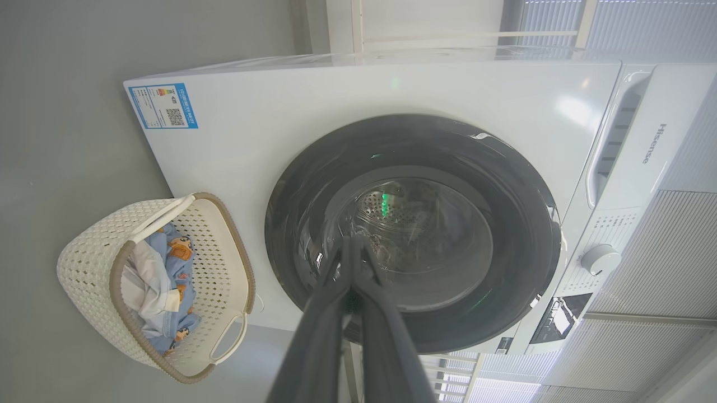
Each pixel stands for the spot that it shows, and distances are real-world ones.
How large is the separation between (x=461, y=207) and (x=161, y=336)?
50.8 cm

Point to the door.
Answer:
(521, 212)

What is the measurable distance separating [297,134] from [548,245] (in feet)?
1.308

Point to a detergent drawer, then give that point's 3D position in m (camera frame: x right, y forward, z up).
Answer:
[622, 140], at (0.339, 0.340, 0.072)

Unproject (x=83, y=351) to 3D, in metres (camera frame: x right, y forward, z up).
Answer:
(-0.380, 0.368, -0.217)

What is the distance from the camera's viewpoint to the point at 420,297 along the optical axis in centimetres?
55.1

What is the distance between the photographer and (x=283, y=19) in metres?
0.753

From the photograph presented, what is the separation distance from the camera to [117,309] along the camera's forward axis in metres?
0.306

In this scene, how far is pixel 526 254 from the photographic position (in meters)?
0.419

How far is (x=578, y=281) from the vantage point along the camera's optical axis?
1.574 feet

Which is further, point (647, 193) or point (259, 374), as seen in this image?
point (259, 374)

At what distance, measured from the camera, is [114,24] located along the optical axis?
0.395m

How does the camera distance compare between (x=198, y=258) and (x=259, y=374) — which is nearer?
(x=198, y=258)

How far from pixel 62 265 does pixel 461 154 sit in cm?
51.9

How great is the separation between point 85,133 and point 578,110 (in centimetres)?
64.2

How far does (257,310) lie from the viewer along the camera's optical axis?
2.114 ft

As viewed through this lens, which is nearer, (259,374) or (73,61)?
(73,61)

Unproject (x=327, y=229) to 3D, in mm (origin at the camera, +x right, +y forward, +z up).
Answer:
(-49, 473, -57)

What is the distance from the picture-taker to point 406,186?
1.522ft
